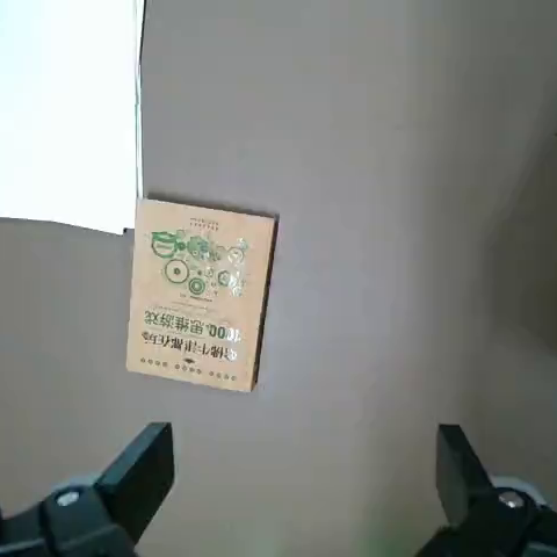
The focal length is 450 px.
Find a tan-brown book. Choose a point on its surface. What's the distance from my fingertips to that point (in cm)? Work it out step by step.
Where the fingertips would meet: at (307, 431), depth ~ 15.6 cm
Tan-brown book: at (202, 260), depth ~ 56.3 cm
Ahead = object depth - fingertip depth = 56.3 - 15.6 = 40.7 cm
Right of the fingertips ~ -15.3 cm
Down from the fingertips ~ -8.1 cm
Distance = sqrt(ahead**2 + right**2 + down**2) = sqrt(40.7**2 + (-15.3)**2 + (-8.1)**2) = 44.2 cm
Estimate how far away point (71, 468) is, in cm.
65.2
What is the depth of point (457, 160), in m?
0.53
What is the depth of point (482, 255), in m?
0.56
